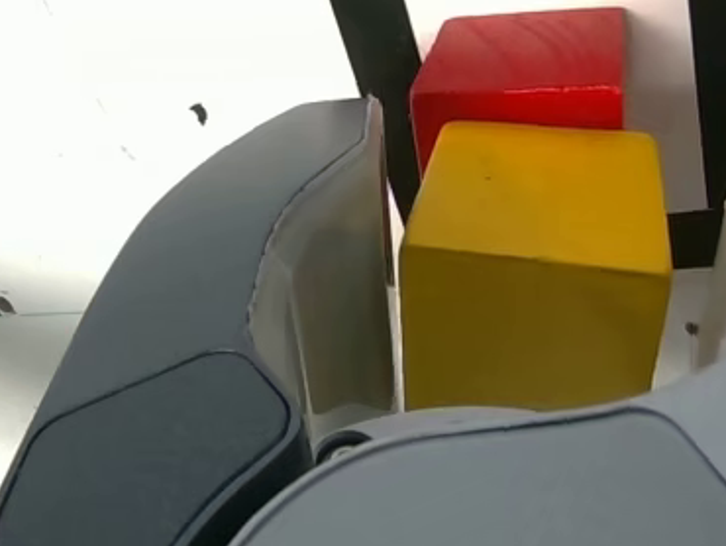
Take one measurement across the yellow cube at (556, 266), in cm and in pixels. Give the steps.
Real size ≈ 4.0 cm
Edges: (401, 264), (669, 268)
Apparent size = √((669 − 401)² + (268 − 264)²) = 268 px
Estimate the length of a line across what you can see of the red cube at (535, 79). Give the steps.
Real size ≈ 4.0 cm
Edges: (410, 98), (622, 66)
Apparent size = √((622 − 410)² + (98 − 66)²) = 214 px
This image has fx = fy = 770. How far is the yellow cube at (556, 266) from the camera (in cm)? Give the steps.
Depth = focal length × real size ÷ apparent size = 770 × 4.0 ÷ 268 = 11.5 cm
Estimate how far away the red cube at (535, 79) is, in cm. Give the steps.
Depth = focal length × real size ÷ apparent size = 770 × 4.0 ÷ 214 = 14.4 cm
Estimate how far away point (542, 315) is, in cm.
12.0
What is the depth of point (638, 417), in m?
0.061
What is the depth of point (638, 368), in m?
0.120
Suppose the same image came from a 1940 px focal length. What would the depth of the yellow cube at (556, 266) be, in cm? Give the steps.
Depth = focal length × real size ÷ apparent size = 1940 × 4.0 ÷ 268 = 29.0 cm
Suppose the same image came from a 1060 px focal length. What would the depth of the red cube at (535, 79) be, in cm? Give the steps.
Depth = focal length × real size ÷ apparent size = 1060 × 4.0 ÷ 214 = 19.8 cm
